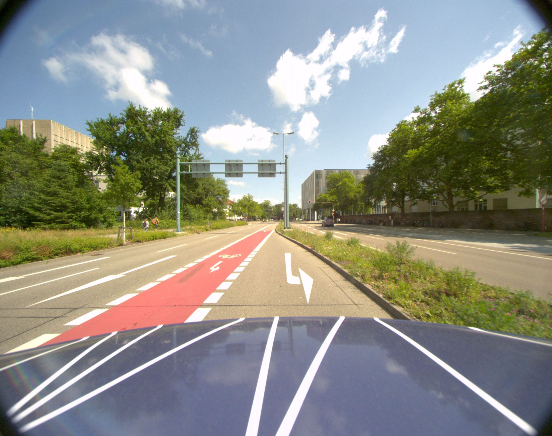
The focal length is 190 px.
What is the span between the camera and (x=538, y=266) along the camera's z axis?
6628 millimetres

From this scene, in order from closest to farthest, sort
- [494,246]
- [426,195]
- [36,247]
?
[36,247] < [494,246] < [426,195]

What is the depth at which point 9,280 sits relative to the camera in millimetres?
5915

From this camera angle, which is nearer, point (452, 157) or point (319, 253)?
point (319, 253)

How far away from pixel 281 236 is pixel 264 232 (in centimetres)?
515

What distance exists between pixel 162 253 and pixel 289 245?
6.68 meters

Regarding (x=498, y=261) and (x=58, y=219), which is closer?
(x=498, y=261)

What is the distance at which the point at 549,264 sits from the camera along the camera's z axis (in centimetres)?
709

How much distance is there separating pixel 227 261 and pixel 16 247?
7931 mm

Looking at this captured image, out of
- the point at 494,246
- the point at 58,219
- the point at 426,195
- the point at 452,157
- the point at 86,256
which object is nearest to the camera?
the point at 86,256

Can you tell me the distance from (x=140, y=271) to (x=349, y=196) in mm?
55743

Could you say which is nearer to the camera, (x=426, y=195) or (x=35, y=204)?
(x=35, y=204)

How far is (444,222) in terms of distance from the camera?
26000 millimetres

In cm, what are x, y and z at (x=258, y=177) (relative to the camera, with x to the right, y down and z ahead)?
(-183, -425, 1940)

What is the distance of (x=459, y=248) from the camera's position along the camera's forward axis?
1089 centimetres

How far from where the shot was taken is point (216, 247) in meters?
11.7

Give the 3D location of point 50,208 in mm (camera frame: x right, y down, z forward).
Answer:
(-20452, -1014, 17479)

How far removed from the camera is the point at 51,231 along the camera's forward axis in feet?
56.6

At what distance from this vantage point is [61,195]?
18200 millimetres

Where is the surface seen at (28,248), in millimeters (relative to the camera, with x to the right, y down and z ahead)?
(-9309, 1058, 7257)

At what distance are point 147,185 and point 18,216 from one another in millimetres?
12068

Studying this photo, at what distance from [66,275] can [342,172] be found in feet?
201

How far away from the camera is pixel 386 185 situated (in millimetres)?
32185
